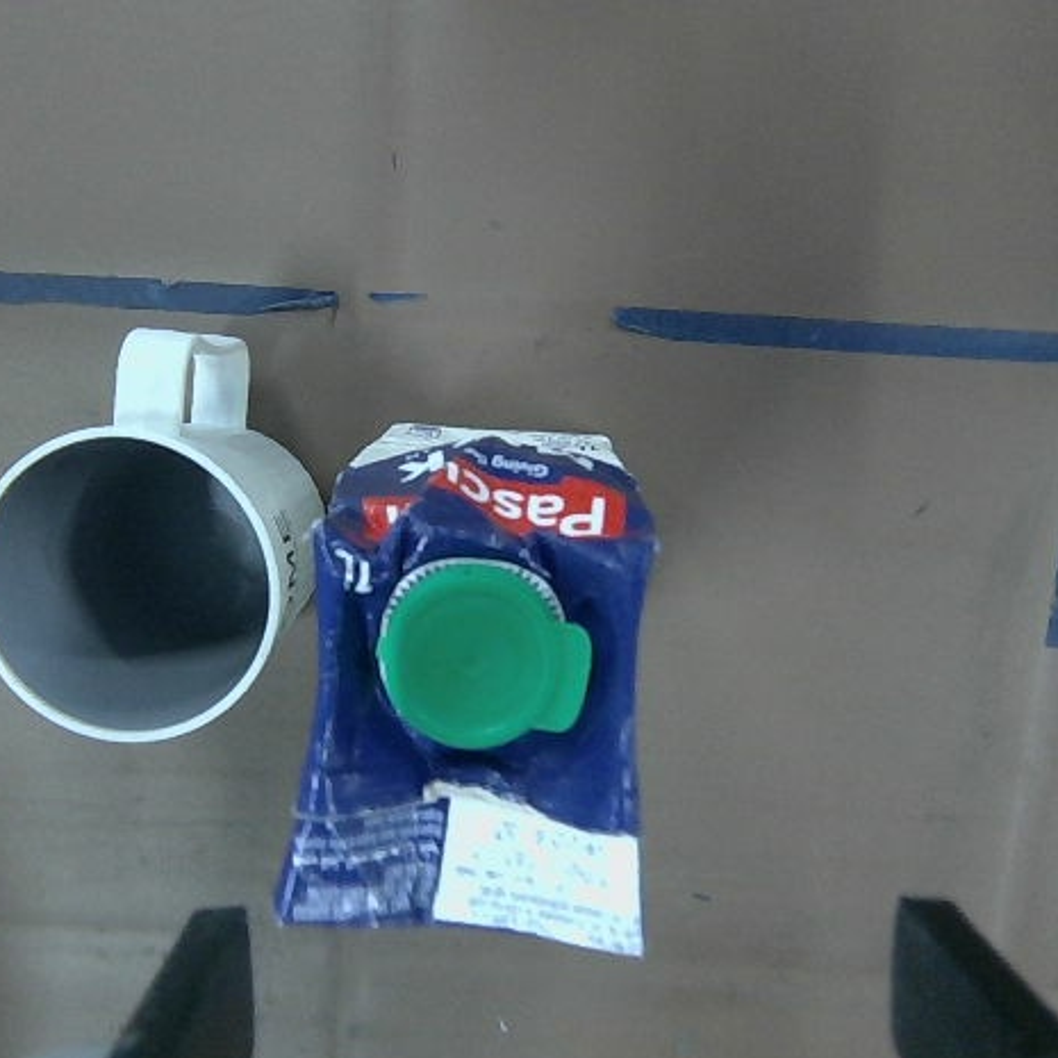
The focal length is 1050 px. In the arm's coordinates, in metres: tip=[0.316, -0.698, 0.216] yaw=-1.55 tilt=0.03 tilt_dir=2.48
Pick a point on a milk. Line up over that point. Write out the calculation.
Milk: at (483, 751)
Where the gripper would land: (561, 876)
Gap right in the picture: about -0.013 m
Gap up in the picture: about 0.020 m
Picture right, in the arm's axes = (cos(yaw), sin(yaw)) = (cos(-1.55), sin(-1.55)) = (0.021, -1.000)
Picture up, in the arm's axes = (-sin(yaw), cos(yaw)) = (1.000, 0.021)
Move = gap right * picture right + gap up * picture up = -0.013 * (0.021, -1.000) + 0.020 * (1.000, 0.021) = (0.020, 0.013) m
Target = tip + move = (0.316, -0.698) + (0.020, 0.013) = (0.336, -0.685) m
Length of the move = sqrt(0.020^2 + 0.013^2) = 0.024 m
Lined up already (within 0.02 m)? 0.024 >= 0.02, so no
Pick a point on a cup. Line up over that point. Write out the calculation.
Cup: at (142, 590)
Where the gripper would land: (561, 876)
Gap right in the picture: about -0.133 m
Gap up in the picture: about 0.022 m
Picture right, in the arm's axes = (cos(yaw), sin(yaw)) = (cos(-1.55), sin(-1.55)) = (0.021, -1.000)
Picture up, in the arm's axes = (-sin(yaw), cos(yaw)) = (1.000, 0.021)
Move = gap right * picture right + gap up * picture up = -0.133 * (0.021, -1.000) + 0.022 * (1.000, 0.021) = (0.019, 0.133) m
Target = tip + move = (0.316, -0.698) + (0.019, 0.133) = (0.335, -0.565) m
Length of the move = sqrt(0.019^2 + 0.133^2) = 0.134 m
Lined up already (within 0.02 m)? 0.134 >= 0.02, so no
